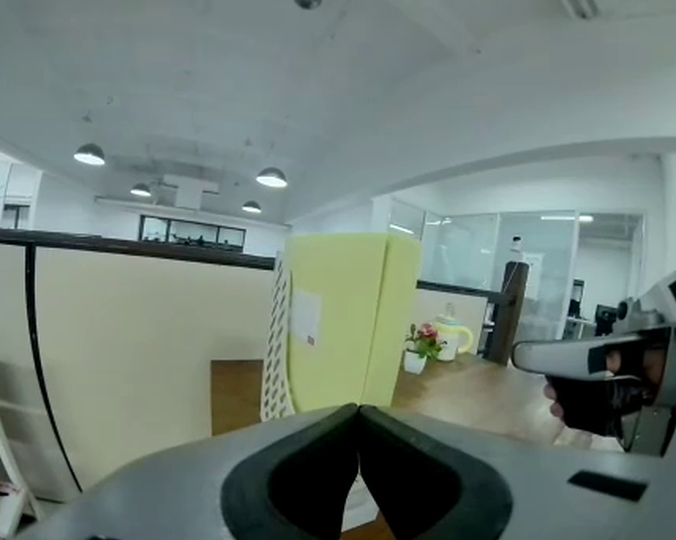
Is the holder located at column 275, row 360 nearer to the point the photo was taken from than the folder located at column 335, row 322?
no
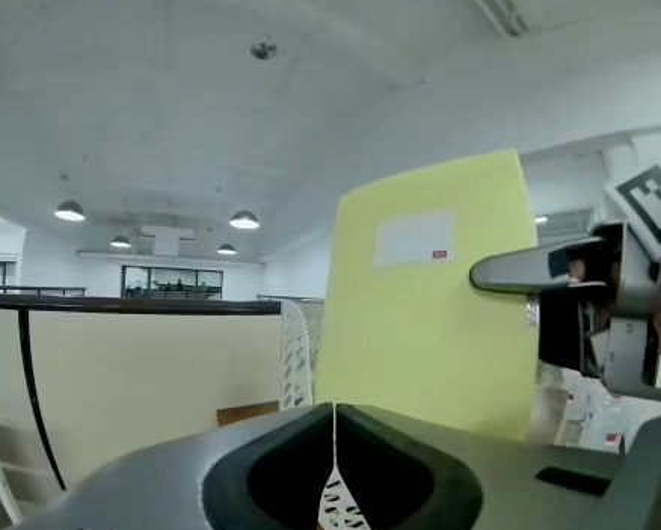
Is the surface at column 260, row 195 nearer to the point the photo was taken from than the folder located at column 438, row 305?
no
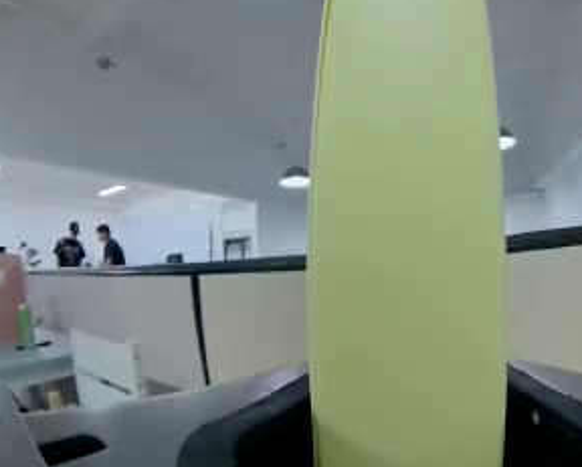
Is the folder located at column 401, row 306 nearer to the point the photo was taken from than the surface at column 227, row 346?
yes
